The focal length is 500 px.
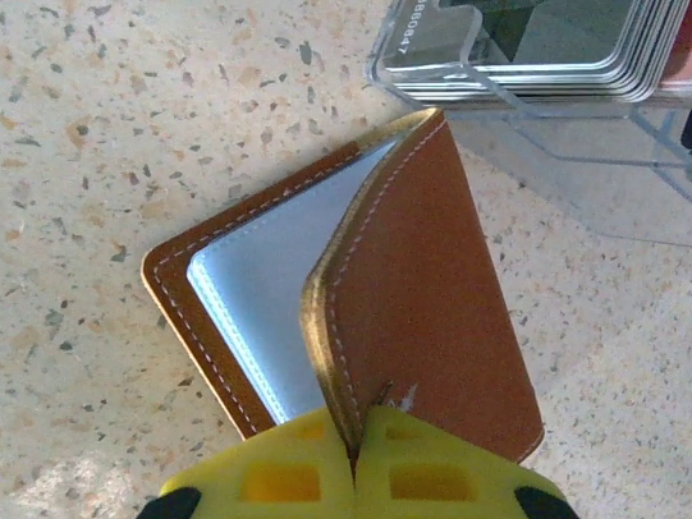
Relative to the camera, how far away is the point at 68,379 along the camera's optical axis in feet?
0.339

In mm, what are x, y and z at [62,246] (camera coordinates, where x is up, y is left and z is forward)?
(3, 56, 99)

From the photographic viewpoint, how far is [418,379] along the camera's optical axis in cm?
9.8

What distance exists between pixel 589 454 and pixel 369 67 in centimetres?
16.0

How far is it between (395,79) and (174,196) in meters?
0.058

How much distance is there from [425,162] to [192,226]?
52mm

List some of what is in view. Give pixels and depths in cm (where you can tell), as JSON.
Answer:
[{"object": "clear plastic tray", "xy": [577, 171]}, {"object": "card holder", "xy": [424, 304], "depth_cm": 10.0}, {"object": "credit cards", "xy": [564, 4], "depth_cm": 9.2}]

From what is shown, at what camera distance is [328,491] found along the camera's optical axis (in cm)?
6.4

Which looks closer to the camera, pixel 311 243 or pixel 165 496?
pixel 165 496

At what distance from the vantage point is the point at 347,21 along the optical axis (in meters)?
0.118

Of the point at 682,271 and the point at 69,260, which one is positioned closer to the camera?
the point at 69,260

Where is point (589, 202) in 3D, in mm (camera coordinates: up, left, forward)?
(18, -77, 158)

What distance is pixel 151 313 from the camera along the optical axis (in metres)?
0.109

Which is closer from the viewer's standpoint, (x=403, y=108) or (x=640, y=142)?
(x=640, y=142)

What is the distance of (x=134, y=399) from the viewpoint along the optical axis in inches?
4.33

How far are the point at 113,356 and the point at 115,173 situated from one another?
1.52 inches

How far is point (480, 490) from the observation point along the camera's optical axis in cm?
6.3

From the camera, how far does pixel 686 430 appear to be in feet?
0.706
